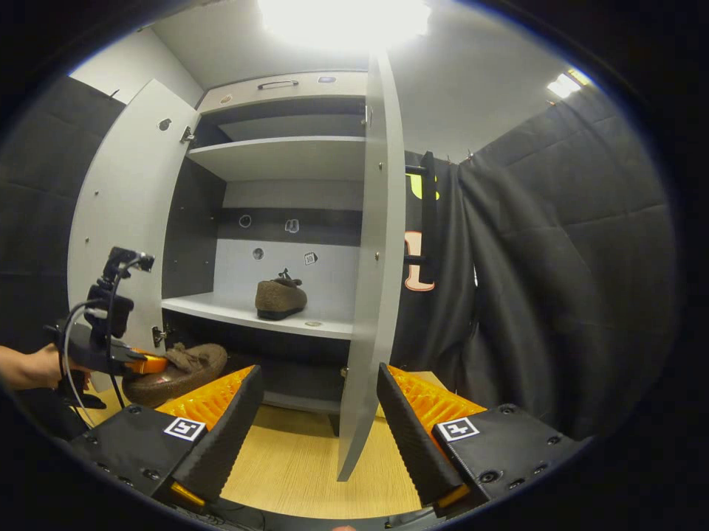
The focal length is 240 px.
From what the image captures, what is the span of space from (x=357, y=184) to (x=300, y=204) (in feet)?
0.650

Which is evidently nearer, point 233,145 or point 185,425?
point 185,425

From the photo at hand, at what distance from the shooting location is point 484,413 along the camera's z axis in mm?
71

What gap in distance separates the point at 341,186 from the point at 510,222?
785 millimetres

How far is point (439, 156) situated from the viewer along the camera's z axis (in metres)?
1.373

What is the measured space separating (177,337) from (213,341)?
0.192m

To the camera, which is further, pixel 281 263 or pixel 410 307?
pixel 410 307

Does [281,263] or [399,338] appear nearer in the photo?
[281,263]

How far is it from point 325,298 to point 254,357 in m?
0.300

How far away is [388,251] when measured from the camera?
0.178 meters

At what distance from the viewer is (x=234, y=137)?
0.619 meters

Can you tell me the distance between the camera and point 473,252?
3.906ft

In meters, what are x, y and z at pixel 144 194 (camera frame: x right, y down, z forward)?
(-0.443, -0.184, 0.335)

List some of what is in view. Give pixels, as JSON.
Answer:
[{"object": "slipper", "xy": [176, 372]}]

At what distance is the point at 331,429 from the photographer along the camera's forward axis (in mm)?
449

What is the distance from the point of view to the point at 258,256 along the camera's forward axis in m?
0.712

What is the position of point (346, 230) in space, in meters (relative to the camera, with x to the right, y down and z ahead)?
(-0.022, -0.122, 0.718)

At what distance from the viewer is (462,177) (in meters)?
1.297
